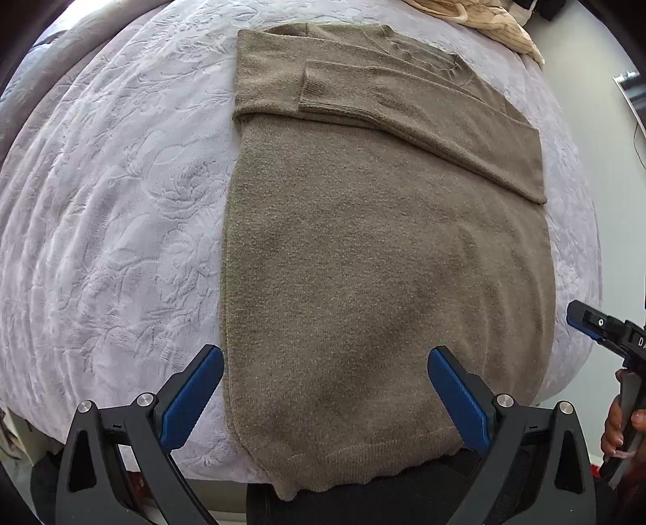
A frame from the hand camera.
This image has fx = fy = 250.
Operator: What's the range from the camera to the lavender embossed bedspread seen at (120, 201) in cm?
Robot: 16.6 centimeters.
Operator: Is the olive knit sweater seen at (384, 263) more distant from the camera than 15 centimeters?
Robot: Yes.
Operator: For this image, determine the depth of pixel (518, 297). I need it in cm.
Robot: 24.2 centimeters.
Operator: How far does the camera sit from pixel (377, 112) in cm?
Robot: 20.6 centimeters.
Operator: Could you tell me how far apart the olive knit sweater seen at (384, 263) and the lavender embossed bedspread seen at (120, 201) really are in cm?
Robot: 24.7 centimeters.
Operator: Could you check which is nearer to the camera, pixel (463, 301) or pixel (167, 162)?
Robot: Pixel (167, 162).
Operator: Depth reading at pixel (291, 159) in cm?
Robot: 19.6 centimeters.
